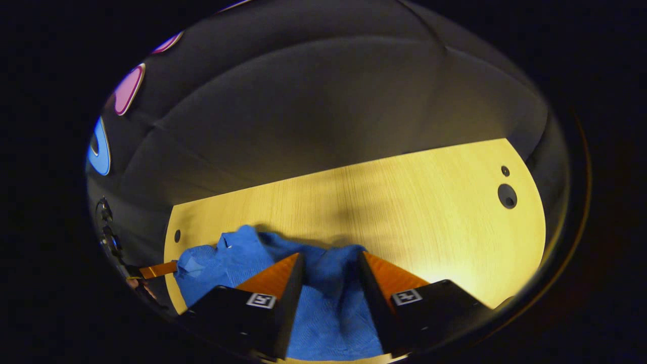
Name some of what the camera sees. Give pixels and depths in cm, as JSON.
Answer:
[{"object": "garment", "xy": [222, 263], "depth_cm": 23.2}, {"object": "table", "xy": [429, 218], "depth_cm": 19.3}]

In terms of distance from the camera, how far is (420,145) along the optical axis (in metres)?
0.239

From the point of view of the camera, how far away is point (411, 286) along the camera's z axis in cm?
7.3

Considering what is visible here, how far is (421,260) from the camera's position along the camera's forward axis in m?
0.165

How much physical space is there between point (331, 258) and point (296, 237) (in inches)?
2.87

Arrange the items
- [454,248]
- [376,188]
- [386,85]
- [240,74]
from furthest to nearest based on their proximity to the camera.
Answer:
[376,188]
[454,248]
[386,85]
[240,74]

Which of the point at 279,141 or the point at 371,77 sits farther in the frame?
the point at 279,141

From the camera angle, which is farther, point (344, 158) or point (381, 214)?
point (344, 158)

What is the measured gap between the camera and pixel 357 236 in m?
0.216

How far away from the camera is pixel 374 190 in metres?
0.247

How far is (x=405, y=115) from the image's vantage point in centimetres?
16.9

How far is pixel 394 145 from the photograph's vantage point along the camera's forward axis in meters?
0.236

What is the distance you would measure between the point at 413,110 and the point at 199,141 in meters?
0.293

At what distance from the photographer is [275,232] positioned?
0.259 m

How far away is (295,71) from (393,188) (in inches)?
8.73

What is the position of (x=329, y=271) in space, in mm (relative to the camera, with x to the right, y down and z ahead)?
(6, 124, 180)

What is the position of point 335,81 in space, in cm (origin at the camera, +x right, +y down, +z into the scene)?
(1.0, -11.2, 12.3)

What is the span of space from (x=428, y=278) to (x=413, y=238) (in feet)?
0.234
